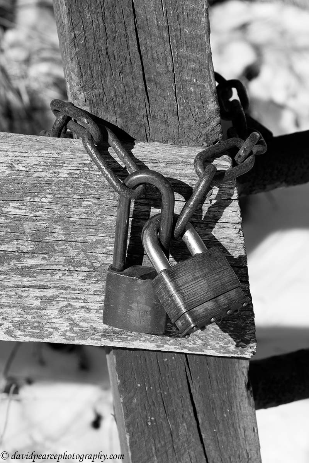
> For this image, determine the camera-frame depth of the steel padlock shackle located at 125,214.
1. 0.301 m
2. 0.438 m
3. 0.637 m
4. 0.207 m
2
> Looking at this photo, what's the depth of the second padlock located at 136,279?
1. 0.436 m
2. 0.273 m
1
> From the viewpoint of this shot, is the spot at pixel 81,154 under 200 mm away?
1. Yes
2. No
2
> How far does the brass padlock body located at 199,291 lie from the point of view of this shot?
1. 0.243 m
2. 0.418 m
2
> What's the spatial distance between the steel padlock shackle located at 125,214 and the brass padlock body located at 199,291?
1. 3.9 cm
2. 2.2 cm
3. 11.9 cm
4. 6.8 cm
4
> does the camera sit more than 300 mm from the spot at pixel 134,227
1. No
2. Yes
2
